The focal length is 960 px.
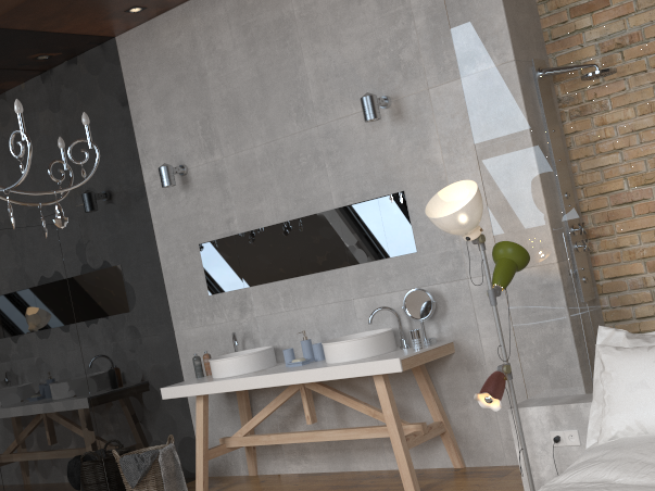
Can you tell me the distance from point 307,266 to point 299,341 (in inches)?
20.6

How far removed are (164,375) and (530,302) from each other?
3341 mm

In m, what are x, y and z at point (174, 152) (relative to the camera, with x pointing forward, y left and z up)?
(7.02, 1.11, 0.67)

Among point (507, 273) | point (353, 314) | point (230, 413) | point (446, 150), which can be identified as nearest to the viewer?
point (507, 273)

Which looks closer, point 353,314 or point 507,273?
point 507,273

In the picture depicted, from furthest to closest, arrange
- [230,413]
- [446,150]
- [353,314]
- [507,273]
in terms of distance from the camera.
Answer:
[230,413] → [353,314] → [446,150] → [507,273]

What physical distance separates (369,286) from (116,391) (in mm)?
2019

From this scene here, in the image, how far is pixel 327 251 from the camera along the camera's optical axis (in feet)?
20.4

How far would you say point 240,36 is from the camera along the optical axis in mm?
6492

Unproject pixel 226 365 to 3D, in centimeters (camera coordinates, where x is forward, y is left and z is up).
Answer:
(625, 65, -78)

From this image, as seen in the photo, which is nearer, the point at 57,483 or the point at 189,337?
the point at 57,483

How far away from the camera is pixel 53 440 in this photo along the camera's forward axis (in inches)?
248

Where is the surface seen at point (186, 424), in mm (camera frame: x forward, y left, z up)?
(7156, 1045, -1323)

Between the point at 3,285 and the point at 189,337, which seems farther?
the point at 189,337

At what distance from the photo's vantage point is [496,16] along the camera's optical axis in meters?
4.59

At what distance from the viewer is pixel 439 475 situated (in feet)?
18.6

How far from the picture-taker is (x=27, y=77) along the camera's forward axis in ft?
21.8

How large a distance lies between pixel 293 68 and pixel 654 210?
2.79 m

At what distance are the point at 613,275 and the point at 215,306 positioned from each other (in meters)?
3.32

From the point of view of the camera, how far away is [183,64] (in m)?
6.86

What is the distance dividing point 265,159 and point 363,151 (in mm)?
820

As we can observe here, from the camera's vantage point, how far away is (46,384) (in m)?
6.33

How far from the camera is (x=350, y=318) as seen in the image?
6.16 m
